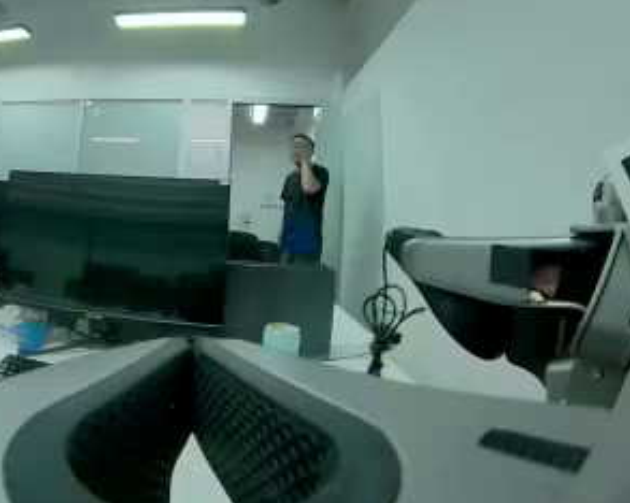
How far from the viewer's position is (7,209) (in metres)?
0.632

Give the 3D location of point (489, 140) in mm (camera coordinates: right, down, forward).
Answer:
(932, -524, 1672)

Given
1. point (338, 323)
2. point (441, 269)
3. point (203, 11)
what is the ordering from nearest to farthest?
point (441, 269) → point (338, 323) → point (203, 11)

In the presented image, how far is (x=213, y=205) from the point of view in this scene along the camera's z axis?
0.799 metres

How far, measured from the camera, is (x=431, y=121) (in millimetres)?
2135

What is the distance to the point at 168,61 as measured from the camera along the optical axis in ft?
10.356

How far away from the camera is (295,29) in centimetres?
351.7

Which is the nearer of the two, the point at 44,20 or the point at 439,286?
the point at 439,286

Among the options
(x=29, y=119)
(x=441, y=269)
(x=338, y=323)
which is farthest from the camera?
(x=29, y=119)

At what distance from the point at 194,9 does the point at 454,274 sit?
3276mm

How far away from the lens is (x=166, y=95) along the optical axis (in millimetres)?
3203

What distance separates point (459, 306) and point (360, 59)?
4.216 metres

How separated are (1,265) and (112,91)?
3.437 meters

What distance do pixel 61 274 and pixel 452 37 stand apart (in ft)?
7.724

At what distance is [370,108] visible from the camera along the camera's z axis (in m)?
2.937

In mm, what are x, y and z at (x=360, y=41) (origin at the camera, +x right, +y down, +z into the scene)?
(710, -2495, 3635)

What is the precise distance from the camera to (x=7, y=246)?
63.5 cm

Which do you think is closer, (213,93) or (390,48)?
(390,48)

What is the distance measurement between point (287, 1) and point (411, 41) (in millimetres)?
2261

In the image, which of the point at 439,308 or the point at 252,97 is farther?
the point at 252,97

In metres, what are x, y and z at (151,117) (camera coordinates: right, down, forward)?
(-1.821, -1.546, 3.191)

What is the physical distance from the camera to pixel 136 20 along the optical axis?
2.261m

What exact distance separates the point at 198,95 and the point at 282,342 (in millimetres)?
3446
